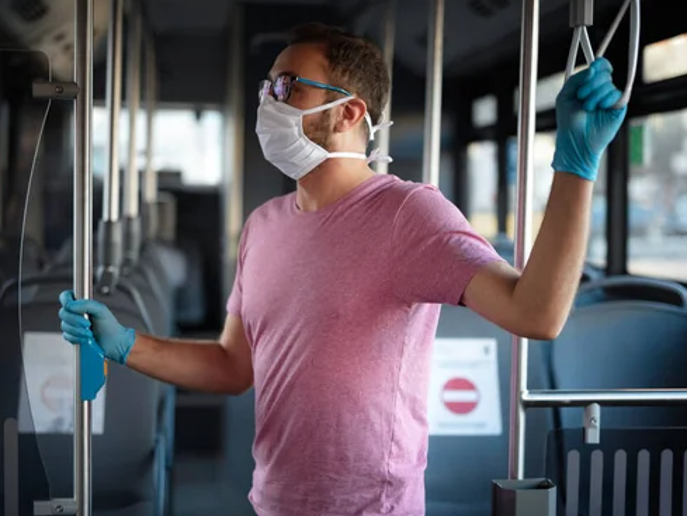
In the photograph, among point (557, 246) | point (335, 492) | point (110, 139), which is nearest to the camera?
point (557, 246)

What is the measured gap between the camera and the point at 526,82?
1.89 m

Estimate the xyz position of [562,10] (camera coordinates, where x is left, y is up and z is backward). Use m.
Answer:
(-0.79, 0.89, -3.48)

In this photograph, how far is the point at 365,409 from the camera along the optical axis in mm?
1722

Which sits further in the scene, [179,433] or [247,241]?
[179,433]

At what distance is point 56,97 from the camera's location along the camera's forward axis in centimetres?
185

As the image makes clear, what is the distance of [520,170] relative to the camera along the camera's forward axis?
189 centimetres

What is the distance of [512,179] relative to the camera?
459 cm

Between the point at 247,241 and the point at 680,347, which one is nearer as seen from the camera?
the point at 247,241

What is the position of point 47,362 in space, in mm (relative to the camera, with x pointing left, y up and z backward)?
(833, -292, -2703)

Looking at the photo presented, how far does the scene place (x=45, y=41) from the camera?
2504mm

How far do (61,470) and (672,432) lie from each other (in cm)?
146

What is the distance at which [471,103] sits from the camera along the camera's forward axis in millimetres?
4155

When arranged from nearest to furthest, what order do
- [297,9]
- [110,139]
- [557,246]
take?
[557,246] < [110,139] < [297,9]

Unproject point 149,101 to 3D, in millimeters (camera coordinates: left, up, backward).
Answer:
(715, 575, -3560)

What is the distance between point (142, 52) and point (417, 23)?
1.05 metres

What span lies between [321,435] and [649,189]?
9.69 feet

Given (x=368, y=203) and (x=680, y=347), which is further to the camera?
(x=680, y=347)

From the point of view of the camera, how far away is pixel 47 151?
1.96 metres

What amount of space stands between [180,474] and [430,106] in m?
1.80

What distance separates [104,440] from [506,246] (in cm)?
209

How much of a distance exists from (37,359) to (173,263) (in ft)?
3.34

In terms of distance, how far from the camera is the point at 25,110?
1.87 m
